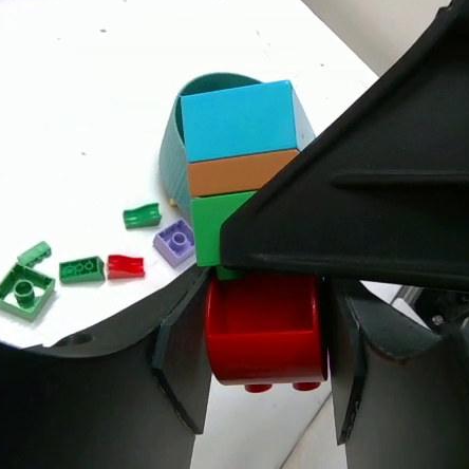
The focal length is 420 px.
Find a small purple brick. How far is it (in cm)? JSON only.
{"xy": [174, 242], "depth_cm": 38.6}
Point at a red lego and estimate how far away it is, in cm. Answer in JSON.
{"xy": [123, 267], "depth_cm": 36.3}
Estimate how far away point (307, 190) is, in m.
0.103
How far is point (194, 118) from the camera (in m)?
0.115
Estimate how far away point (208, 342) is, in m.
0.112
